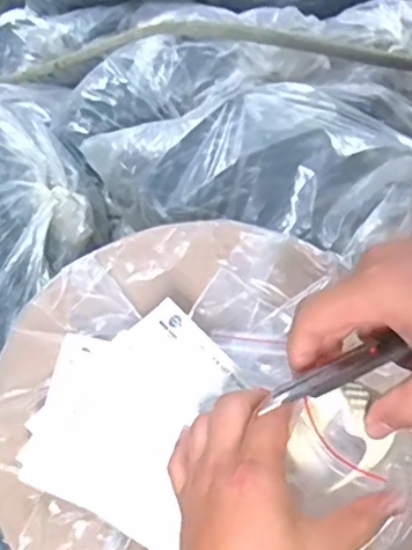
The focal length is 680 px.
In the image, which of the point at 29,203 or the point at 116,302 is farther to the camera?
the point at 29,203

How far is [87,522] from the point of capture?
17.42 inches

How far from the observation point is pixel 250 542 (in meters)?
0.326

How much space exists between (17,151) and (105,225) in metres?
0.151

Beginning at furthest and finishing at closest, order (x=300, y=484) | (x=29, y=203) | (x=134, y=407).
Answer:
(x=29, y=203), (x=134, y=407), (x=300, y=484)

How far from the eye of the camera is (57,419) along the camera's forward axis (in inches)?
18.48

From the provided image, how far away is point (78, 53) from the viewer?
113.3 centimetres

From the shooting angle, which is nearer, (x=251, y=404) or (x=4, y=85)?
(x=251, y=404)

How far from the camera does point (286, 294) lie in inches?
20.91

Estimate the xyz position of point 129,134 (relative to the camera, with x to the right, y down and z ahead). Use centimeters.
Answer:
(-9.4, -16.8, 84.5)

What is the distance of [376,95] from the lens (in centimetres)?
88.8

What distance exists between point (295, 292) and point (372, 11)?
61.4cm

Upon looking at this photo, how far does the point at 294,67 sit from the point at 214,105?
19.3 cm

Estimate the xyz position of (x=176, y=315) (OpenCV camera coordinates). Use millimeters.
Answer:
(-21, 29, 480)

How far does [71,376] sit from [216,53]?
613mm

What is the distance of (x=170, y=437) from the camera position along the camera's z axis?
45.9cm

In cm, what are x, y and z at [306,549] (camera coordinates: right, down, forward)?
(5.0, 13.8, 33.2)

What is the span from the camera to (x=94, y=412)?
471 millimetres

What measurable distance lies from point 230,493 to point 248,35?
746mm

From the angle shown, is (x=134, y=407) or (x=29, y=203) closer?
(x=134, y=407)

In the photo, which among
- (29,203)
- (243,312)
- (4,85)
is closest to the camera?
(243,312)

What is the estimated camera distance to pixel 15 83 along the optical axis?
3.965 ft

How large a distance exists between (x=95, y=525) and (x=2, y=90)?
92.0cm
